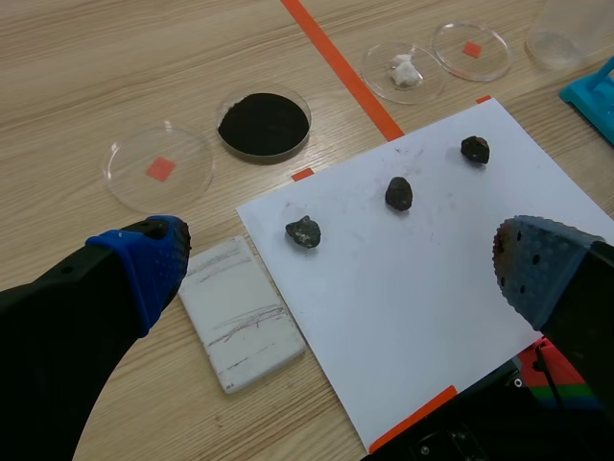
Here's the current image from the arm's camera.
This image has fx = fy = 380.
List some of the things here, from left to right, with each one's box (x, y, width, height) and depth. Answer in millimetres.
1. blue plastic object: [85, 216, 105, 121], 96 mm
2. clear petri dish: [103, 121, 110, 92], 333 mm
3. clear petri dish: [216, 83, 96, 81], 358 mm
4. black powder: [219, 93, 90, 63], 358 mm
5. white paper sheet: [238, 100, 376, 347], 311 mm
6. dark rock: [286, 216, 35, 33], 298 mm
7. clear petri dish: [361, 42, 85, 63], 410 mm
8. dark rock: [385, 177, 28, 34], 320 mm
9. white cotton piece: [388, 55, 34, 32], 388 mm
10. clear petri dish: [432, 21, 80, 61], 430 mm
11. dark rock: [461, 136, 28, 28], 348 mm
12. blue plastic object: [493, 216, 110, 114], 94 mm
13. clear plastic cup: [527, 0, 87, 67], 413 mm

